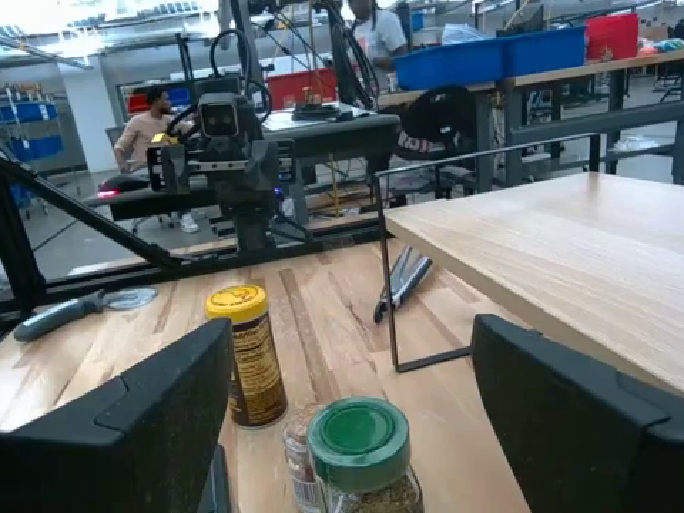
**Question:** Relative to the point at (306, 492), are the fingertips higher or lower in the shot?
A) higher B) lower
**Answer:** A

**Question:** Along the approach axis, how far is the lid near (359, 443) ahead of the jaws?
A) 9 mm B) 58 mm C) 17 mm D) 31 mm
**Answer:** B

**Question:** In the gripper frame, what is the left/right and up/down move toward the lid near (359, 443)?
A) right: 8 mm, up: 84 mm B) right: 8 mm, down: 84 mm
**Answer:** B

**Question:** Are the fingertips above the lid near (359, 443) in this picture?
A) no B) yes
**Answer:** B

